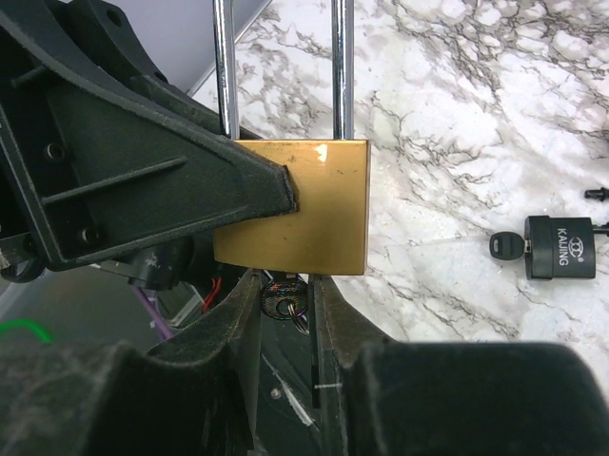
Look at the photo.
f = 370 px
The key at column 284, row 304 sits 13.8 cm from the camera.
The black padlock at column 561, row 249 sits 31.0 cm from the camera.
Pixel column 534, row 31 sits 38.7 cm from the camera.
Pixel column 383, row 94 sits 44.3 cm from the camera.
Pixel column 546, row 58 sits 37.6 cm from the camera.
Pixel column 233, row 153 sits 11.3 cm from the camera.
